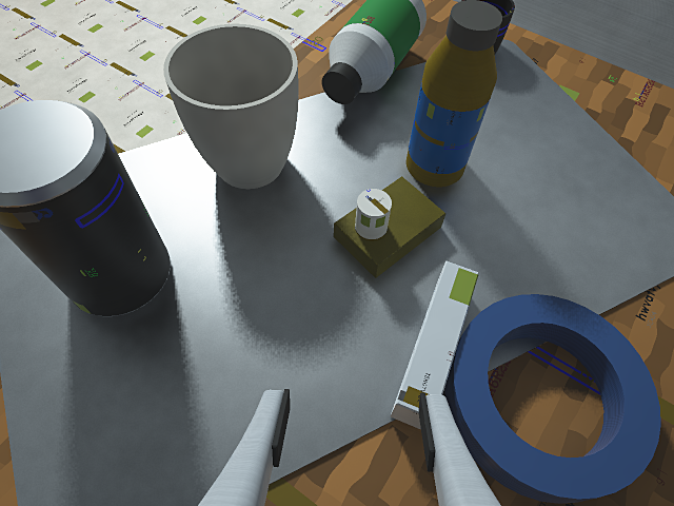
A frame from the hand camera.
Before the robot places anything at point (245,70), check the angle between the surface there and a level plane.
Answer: about 85°
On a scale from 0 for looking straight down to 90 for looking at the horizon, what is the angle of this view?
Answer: about 32°
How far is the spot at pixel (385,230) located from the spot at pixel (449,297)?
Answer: about 6 centimetres
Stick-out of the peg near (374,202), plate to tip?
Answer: about 3 centimetres
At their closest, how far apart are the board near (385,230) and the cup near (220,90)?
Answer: about 6 centimetres
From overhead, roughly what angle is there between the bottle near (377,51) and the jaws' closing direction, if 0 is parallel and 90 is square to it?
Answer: about 65°
